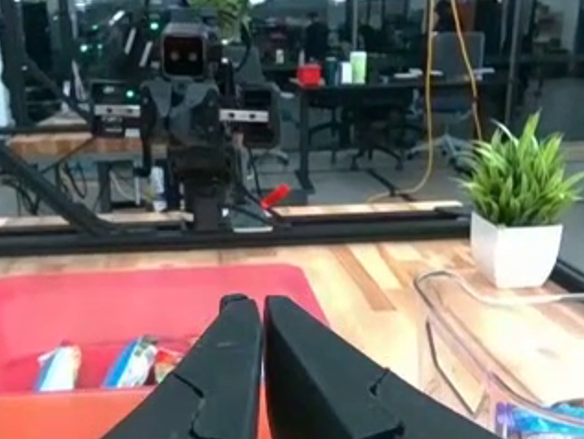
Operator: Looking at this photo, what's the depth of point (37, 142), in m? Answer in a sentence.
Robot: The distance from the camera to point (37, 142) comes out to 1.67 m.
Operator: Tell me whether point (570, 34) is closer to the camera than point (492, 225). True or false?
Robot: false
Operator: Is the separation between point (575, 98) and the camera under 3 m? True or false?
Robot: false
Operator: Need depth of point (50, 137) from the camera. Give it in m. Answer in a sentence.
Robot: By my estimate, point (50, 137) is 1.70 m from the camera.
